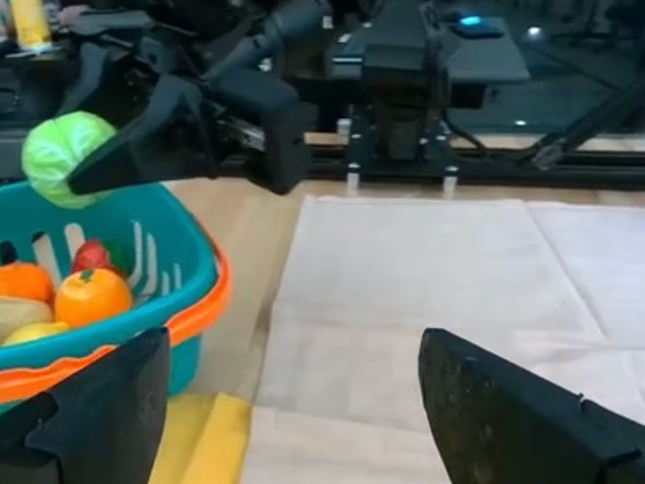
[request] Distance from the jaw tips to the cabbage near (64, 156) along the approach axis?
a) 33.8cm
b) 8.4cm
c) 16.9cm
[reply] c)
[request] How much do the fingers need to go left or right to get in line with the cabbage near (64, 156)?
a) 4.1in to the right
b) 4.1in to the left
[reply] b)
